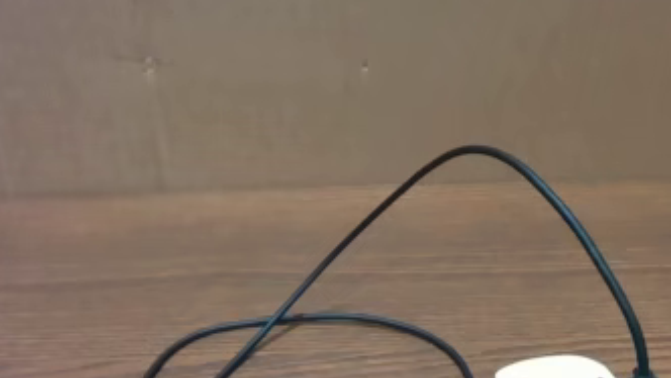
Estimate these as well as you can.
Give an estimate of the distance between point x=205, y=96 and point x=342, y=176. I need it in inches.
5.7 inches
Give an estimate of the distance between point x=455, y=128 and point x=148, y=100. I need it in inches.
11.1 inches
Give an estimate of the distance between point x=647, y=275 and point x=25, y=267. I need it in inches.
18.5 inches
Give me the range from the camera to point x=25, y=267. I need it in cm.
53.0 centimetres
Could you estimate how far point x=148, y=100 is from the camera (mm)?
622 millimetres
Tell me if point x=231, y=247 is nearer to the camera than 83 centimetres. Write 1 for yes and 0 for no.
1
